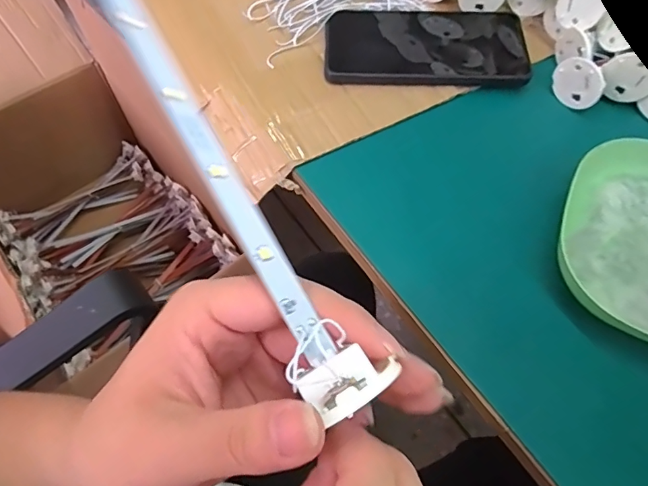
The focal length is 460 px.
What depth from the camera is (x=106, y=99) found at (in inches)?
43.70

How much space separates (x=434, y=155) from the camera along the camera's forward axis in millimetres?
356

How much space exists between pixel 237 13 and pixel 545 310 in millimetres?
349

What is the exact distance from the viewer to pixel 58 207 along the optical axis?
1.12m

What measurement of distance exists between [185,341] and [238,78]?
0.27 m

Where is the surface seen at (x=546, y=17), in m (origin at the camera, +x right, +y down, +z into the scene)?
(0.195, -0.198, 0.405)

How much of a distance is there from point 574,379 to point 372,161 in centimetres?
19.8

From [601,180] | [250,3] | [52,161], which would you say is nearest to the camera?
[601,180]

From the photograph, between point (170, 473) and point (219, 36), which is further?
point (219, 36)

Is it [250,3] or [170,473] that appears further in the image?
[250,3]

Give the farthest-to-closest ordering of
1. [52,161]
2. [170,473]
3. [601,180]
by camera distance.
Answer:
[52,161] → [601,180] → [170,473]

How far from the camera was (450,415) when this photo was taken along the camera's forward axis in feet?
3.15

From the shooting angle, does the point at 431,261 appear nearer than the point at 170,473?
No

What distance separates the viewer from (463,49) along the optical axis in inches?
20.21

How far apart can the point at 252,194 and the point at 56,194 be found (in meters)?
1.06

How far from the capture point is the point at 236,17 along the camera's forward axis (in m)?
0.41

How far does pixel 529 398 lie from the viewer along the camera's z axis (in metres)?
0.29

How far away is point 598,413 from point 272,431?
0.754 ft

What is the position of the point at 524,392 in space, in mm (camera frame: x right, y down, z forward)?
(127, 95, 292)

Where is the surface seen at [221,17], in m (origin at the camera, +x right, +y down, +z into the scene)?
(-0.089, -0.198, 0.405)

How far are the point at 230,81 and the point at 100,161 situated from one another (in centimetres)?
95.8

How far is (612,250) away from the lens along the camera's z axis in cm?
30.5

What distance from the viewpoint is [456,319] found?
32.8 cm
